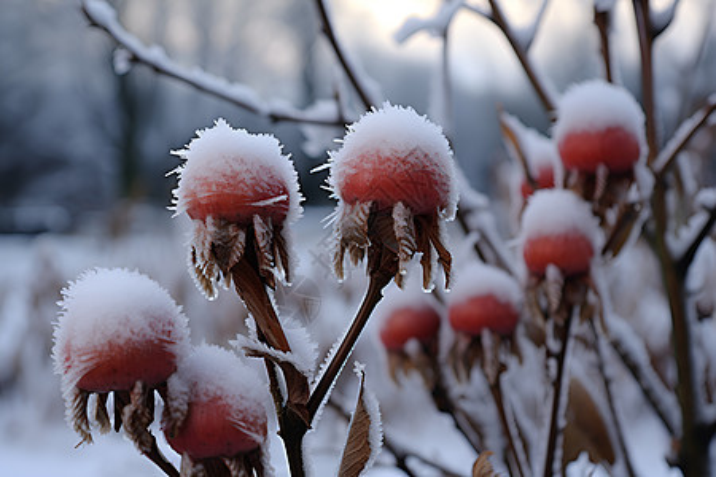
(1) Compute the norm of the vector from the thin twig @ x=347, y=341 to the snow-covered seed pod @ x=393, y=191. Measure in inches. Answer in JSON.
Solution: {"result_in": 1.2}
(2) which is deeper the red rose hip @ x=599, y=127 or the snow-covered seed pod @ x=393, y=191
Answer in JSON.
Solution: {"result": "red rose hip"}
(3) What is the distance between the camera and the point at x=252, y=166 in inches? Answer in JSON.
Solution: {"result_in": 7.6}
